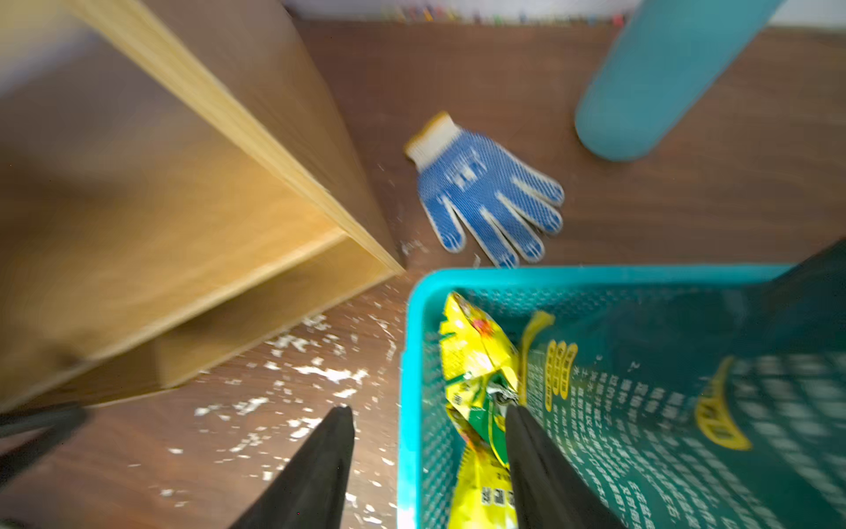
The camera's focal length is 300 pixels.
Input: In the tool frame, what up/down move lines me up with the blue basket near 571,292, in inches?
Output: You'd move 1.9 in down.
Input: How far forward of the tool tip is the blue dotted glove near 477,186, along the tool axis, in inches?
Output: It's 12.2 in.
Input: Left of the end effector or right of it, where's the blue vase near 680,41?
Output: Easy: right.
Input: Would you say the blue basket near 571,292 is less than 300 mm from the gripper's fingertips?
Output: Yep.
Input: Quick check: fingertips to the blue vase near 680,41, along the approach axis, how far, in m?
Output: 0.212 m along the approach axis.
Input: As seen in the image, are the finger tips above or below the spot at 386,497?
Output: The finger tips appear above the spot at 386,497 in the image.
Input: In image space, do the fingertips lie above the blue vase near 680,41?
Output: Nope.
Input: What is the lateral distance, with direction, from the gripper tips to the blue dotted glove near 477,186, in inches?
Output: Close to 2.6 in right.
